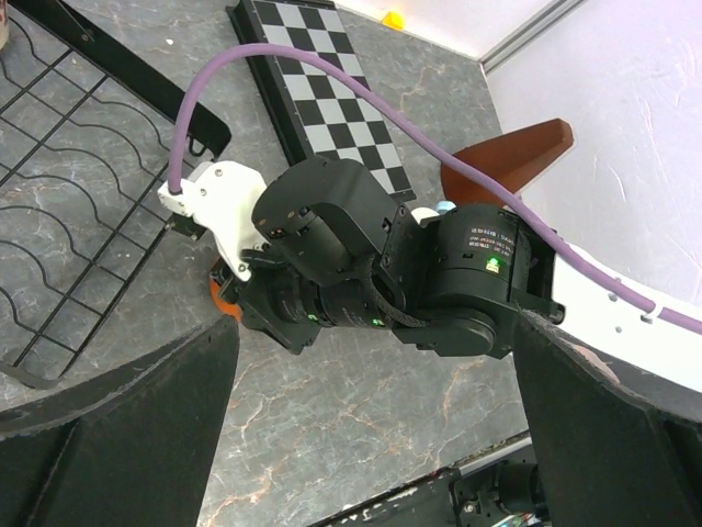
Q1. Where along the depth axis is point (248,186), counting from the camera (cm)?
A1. ~32.8 centimeters

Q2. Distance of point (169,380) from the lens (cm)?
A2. ~10.3 centimeters

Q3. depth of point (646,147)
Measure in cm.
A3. ~75.6 centimeters

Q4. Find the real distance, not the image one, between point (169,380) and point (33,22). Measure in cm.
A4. ~50.1 centimeters

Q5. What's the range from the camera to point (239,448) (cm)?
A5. ~46.6 centimeters

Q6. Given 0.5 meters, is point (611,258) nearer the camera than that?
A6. no

